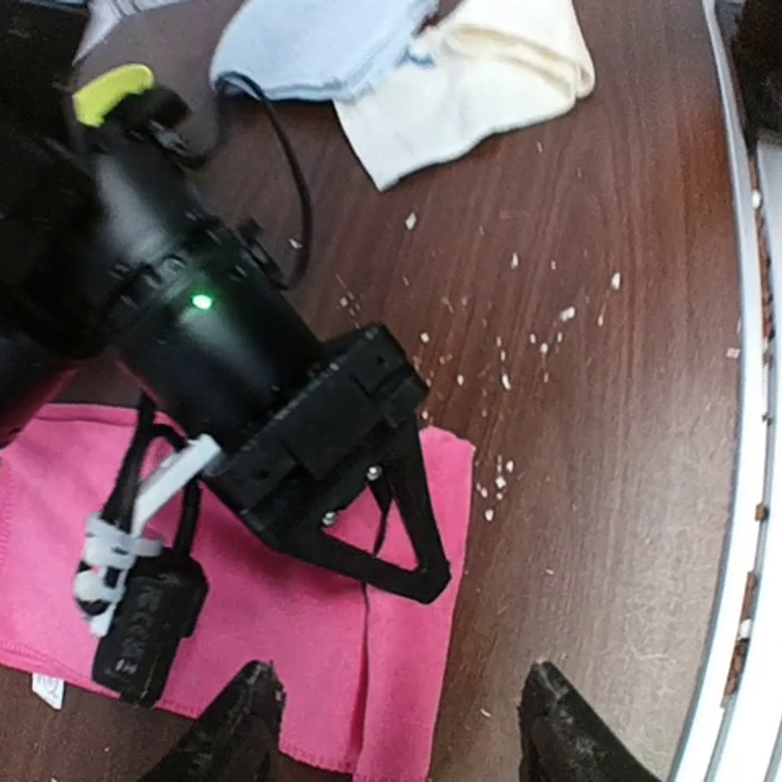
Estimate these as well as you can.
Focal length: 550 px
If this photo were flipped top-to-bottom, on which side of centre would the white label near [49, 688] be: left or right?
Left
If this photo were mirrored horizontally, on which side of the gripper would the white label near [49, 688] appear, right or left?
Right
